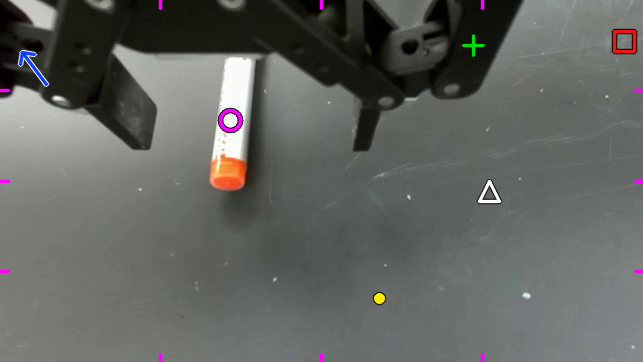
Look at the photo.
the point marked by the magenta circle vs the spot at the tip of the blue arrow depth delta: 70 millimeters
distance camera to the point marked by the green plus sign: 89 millimeters
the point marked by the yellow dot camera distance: 149 millimeters
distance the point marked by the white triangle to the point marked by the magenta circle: 126 millimeters
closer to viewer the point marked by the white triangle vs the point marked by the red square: the point marked by the white triangle
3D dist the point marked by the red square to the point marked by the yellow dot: 189 millimeters
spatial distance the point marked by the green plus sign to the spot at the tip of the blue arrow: 130 millimeters
